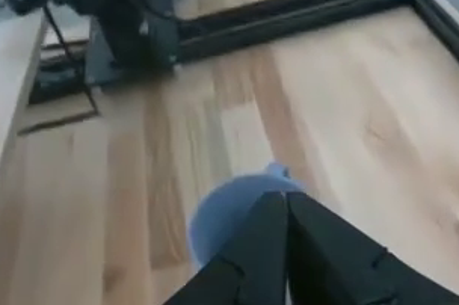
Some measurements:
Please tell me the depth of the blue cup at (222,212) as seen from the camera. approximately 35.2 centimeters
